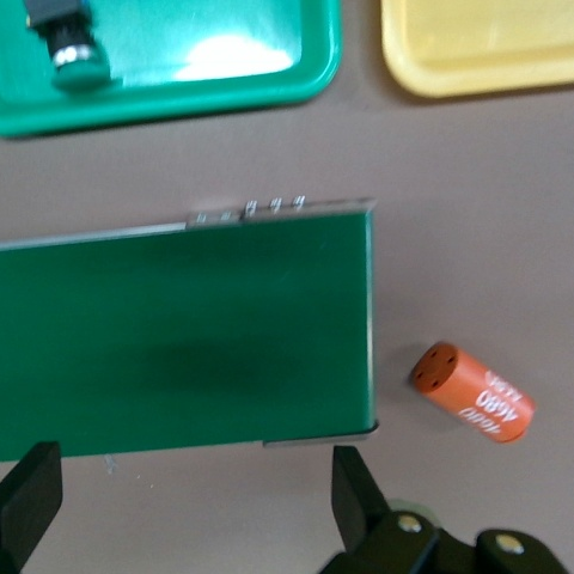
(1) If the yellow tray located at (445, 47) swapped spots with whatever lies at the centre of the frame, would the yellow tray located at (445, 47) head right or left?
Solution: Left
(2) Would shoving the yellow tray located at (445, 47) rightward bring it closer to the middle of the picture?
Solution: No
